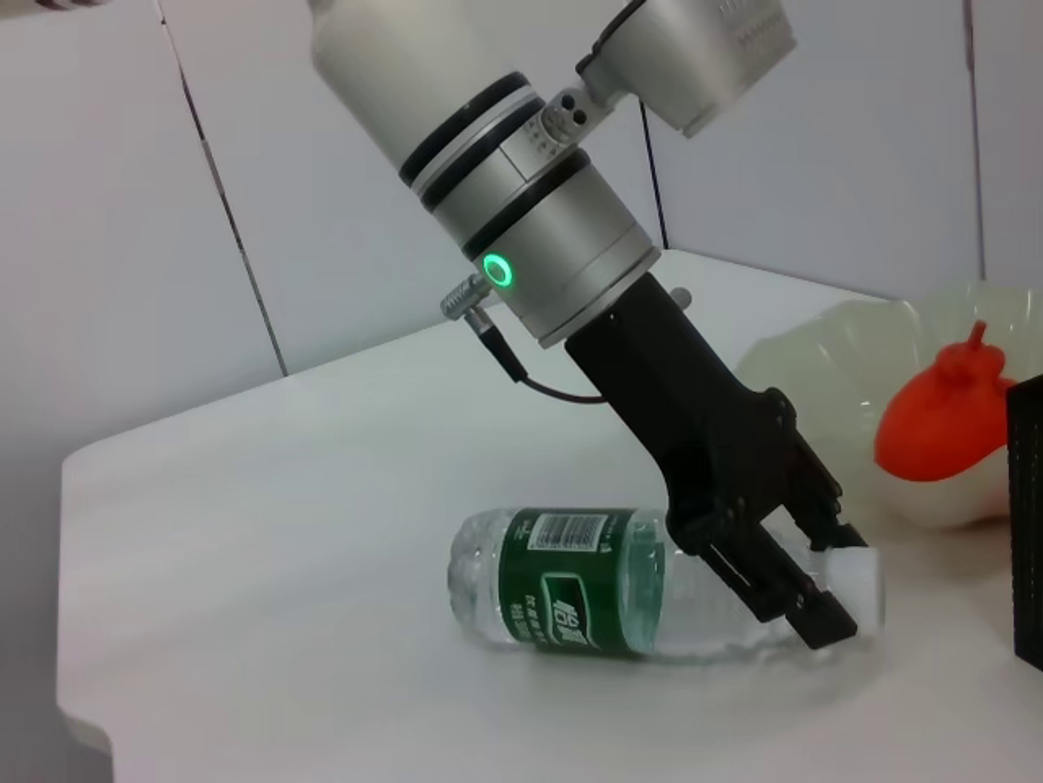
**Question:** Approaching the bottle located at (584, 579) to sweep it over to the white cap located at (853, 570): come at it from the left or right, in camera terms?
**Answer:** Left.

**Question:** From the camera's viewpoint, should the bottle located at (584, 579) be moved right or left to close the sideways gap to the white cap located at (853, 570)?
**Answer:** Right.

